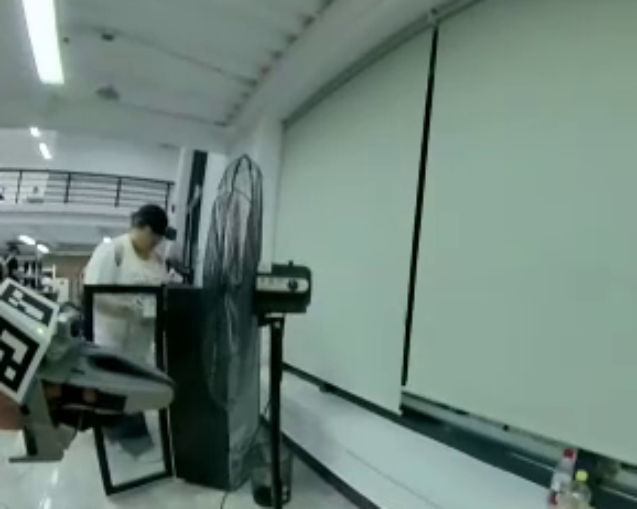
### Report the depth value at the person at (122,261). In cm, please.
185.3 centimetres.

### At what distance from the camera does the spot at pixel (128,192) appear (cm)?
724.6 centimetres.

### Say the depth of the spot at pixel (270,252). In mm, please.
2868 millimetres.

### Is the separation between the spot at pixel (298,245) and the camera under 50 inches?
No.

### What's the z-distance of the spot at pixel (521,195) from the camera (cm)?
106.7 centimetres.

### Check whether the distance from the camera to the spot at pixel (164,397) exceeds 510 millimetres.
No.

